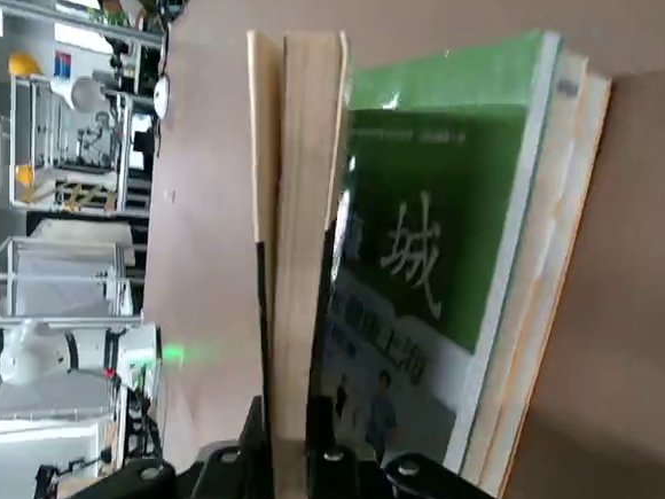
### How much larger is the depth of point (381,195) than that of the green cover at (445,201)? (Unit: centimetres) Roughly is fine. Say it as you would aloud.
Four centimetres

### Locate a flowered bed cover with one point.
Flowered bed cover not found

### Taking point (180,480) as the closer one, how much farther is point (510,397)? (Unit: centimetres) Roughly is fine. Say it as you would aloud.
Eight centimetres

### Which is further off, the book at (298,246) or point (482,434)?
Point (482,434)

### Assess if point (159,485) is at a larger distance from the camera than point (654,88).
No

